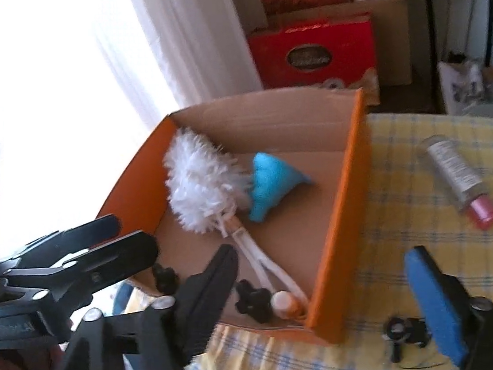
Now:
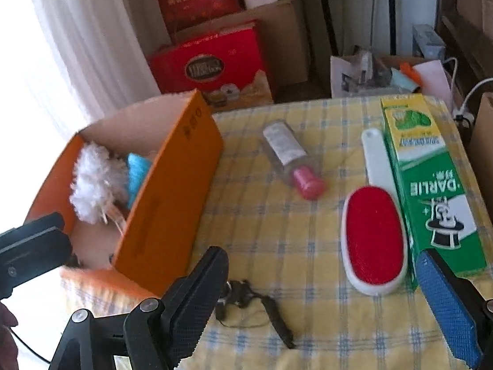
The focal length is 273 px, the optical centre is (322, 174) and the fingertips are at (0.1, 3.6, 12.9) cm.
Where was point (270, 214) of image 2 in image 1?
[444, 243]
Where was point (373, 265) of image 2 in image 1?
out of view
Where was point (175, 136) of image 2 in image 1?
[353, 146]
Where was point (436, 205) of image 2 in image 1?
out of view
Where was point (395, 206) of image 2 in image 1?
out of view
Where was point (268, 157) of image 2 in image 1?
[432, 176]
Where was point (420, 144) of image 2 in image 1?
out of view
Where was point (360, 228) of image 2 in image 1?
out of view
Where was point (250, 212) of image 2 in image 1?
[421, 238]
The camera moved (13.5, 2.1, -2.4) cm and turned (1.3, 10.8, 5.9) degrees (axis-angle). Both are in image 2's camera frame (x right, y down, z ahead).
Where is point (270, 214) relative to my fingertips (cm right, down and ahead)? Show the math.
In image 1: (444, 243)
Lens distortion: too large to triangulate
Depth: about 28.7 cm
Right of the camera: about -5.6 cm
Down from the camera: about 4.3 cm
From the fingertips = (right, down, depth) - fingertips = (-5.6, 4.3, 28.7) - (0.1, 3.6, 12.9) = (-5.7, 0.7, 15.8) cm
If I closed now, would that point be between the fingertips? no
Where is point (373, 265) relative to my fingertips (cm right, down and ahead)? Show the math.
In image 1: out of view, so can't triangulate
Depth: about 21.1 cm
Right of the camera: about 4.1 cm
Down from the camera: about 7.4 cm
From the fingertips = (right, down, depth) - fingertips = (4.1, 7.4, 21.1) - (0.1, 3.6, 12.9) = (4.0, 3.8, 8.2) cm
If I closed now, would that point be between the fingertips? no
